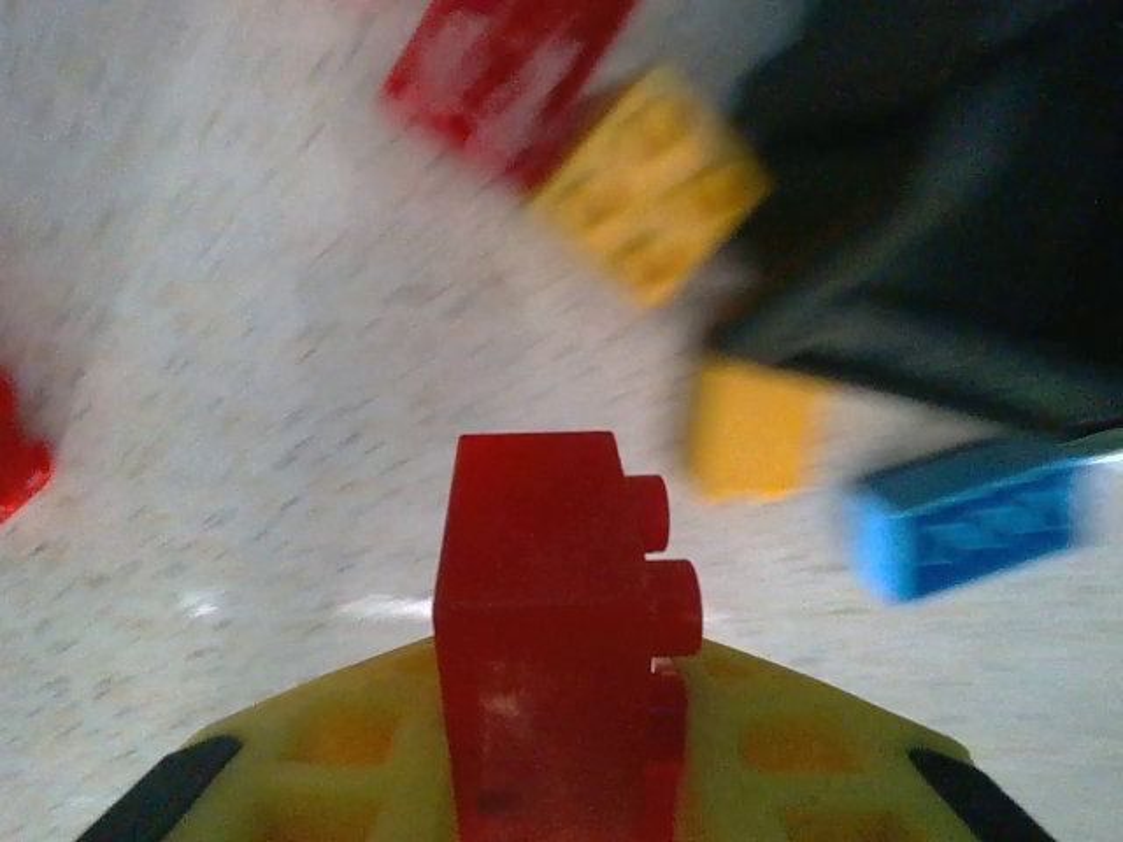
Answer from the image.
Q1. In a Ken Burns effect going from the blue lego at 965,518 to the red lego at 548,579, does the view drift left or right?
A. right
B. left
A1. B.

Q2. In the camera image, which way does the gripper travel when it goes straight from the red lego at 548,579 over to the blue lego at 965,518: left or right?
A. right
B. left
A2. A.

